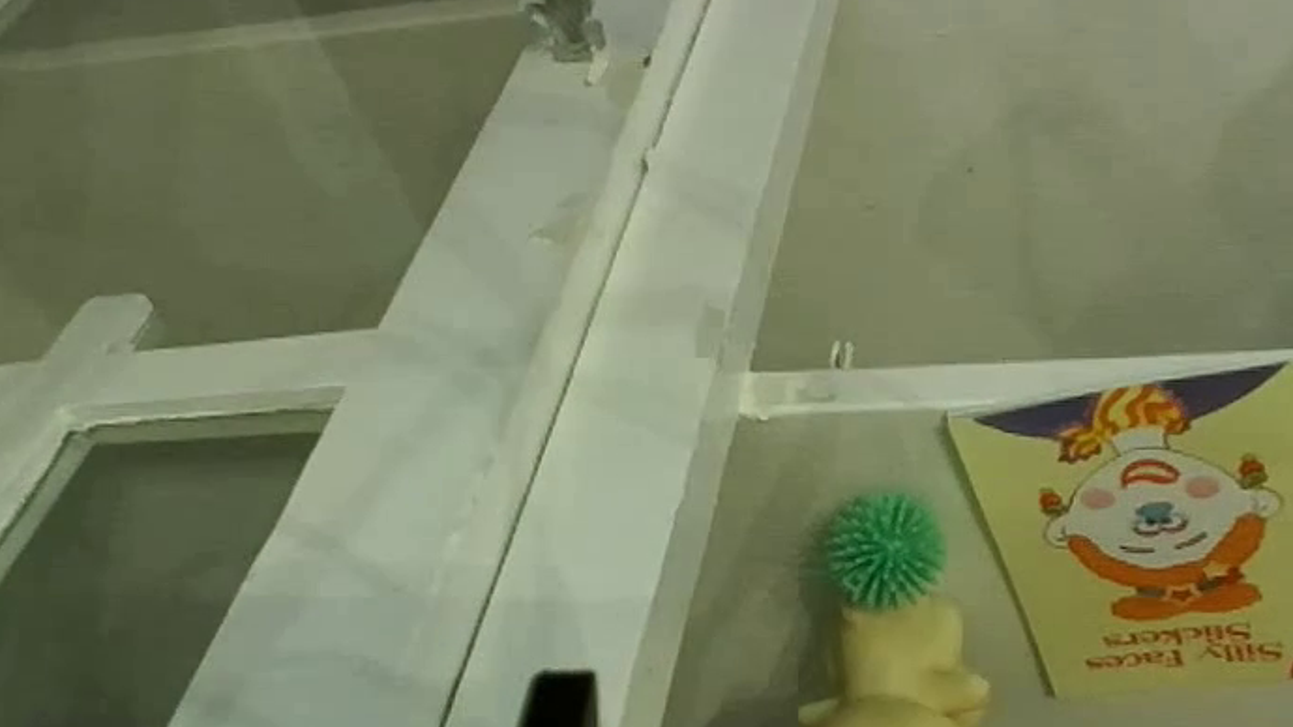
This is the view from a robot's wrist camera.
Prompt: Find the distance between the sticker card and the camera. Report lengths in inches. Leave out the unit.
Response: 17.4

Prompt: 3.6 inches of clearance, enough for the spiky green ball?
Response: yes

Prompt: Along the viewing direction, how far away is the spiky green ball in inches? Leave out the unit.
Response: 17.3

